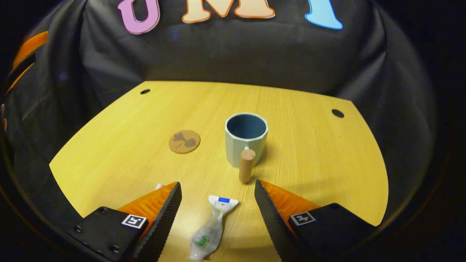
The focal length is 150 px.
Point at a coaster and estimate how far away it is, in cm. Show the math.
Location: (183, 140)
Edge pixels: (168, 142), (200, 142)
Size in pixels = 200 - 168 = 32 px
Physical size ≈ 8.4 cm
Depth = focal length * physical size / size in pixels = 150 * 8.4 / 32 = 39.4 cm
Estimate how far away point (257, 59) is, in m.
0.548
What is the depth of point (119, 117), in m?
0.478
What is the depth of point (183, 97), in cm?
57.2
